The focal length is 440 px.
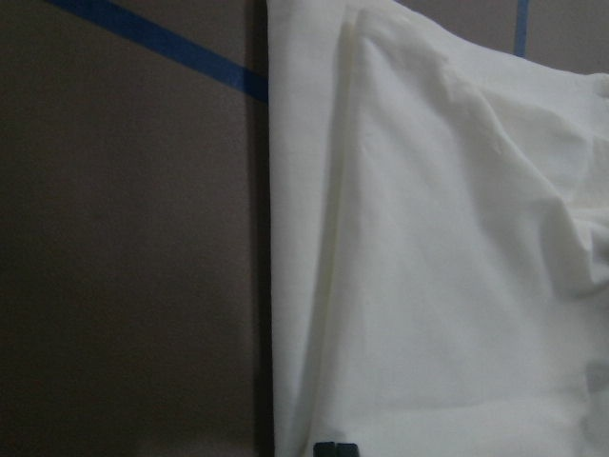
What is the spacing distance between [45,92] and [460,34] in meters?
0.207

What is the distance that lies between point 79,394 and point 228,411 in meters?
0.050

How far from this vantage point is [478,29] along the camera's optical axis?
25.3cm

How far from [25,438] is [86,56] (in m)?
0.121

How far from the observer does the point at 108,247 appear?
0.474 ft

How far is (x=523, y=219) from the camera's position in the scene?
0.237 meters

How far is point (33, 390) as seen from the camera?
131 mm

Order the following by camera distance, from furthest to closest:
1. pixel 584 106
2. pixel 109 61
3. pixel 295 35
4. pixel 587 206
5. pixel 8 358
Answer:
1. pixel 584 106
2. pixel 587 206
3. pixel 295 35
4. pixel 109 61
5. pixel 8 358

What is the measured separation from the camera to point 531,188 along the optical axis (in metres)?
0.236

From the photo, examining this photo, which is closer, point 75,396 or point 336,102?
point 75,396

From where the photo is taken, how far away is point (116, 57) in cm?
15.2

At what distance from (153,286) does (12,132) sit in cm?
6.4

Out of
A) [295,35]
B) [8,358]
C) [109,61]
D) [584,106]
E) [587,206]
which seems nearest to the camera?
[8,358]

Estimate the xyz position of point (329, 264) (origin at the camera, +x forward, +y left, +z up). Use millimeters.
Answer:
(180, -10, -13)

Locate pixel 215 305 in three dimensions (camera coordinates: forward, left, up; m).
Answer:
(0.160, 0.032, -0.027)

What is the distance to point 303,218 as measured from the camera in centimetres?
17.8

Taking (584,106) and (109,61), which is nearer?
(109,61)

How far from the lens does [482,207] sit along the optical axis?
0.227m

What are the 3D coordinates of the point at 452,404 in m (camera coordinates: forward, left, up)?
(0.210, -0.070, -0.082)

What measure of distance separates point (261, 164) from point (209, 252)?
41mm

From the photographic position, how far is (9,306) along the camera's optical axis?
13.0cm

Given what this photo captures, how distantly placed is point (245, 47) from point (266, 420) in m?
0.145

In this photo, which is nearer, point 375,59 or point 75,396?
point 75,396
